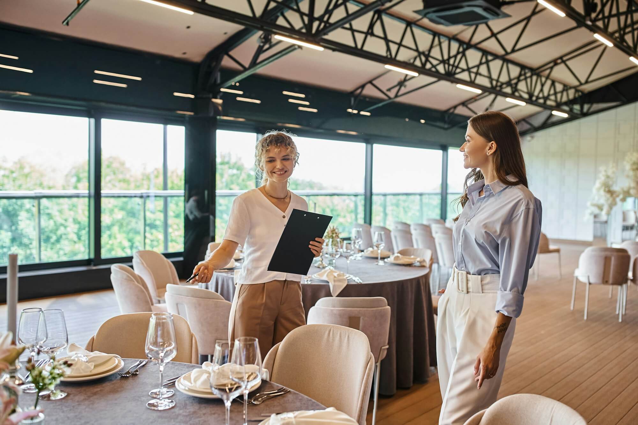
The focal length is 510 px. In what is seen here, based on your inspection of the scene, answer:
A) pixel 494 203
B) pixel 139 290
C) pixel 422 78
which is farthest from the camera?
pixel 422 78

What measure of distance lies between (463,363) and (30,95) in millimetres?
6527

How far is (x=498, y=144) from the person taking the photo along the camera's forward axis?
2.08 meters

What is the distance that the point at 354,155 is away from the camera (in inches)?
455

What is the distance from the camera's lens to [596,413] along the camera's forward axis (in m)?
3.79

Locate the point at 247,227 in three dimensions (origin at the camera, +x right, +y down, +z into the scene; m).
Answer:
(-0.37, 0.08, 2.62)

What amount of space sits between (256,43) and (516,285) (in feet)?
22.3

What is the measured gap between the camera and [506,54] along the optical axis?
9289mm

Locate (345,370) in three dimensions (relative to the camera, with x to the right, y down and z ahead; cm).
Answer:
(11, 65, 209)

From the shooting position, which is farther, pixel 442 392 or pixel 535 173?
pixel 535 173

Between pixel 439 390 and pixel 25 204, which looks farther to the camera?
pixel 25 204

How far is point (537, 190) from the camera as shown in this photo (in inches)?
629

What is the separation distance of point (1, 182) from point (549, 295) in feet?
26.5

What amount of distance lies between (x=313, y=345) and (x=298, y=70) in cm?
788

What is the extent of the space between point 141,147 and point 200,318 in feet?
17.3

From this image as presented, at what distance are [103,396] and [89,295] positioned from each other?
6.06m

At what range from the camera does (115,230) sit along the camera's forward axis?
307 inches

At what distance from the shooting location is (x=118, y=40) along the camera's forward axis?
7137mm

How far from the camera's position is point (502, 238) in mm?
2004

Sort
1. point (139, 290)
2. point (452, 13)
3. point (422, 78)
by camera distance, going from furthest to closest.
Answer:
point (422, 78) > point (452, 13) > point (139, 290)

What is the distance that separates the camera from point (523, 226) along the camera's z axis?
77.4 inches

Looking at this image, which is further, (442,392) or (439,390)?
(439,390)

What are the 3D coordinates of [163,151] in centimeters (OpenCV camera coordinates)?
(-256, -100, 833)
